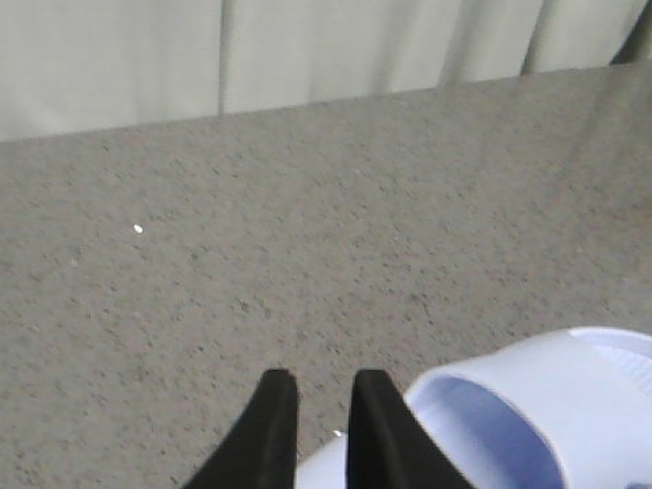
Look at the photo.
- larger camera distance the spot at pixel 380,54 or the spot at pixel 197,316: The spot at pixel 380,54.
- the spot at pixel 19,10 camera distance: 45.0 cm.
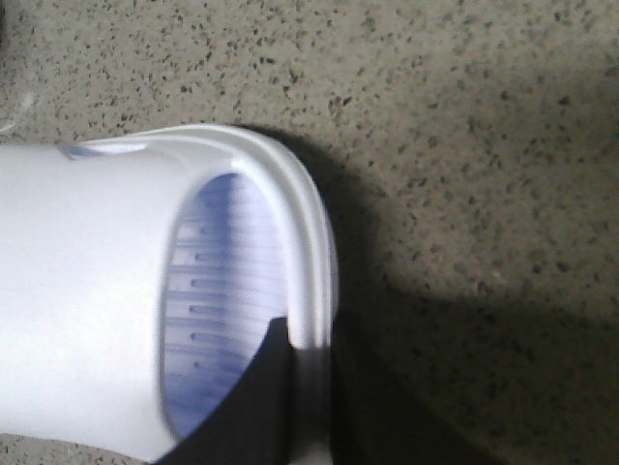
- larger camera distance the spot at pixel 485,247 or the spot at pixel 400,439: The spot at pixel 485,247.
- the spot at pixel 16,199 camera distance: 13.6 cm.
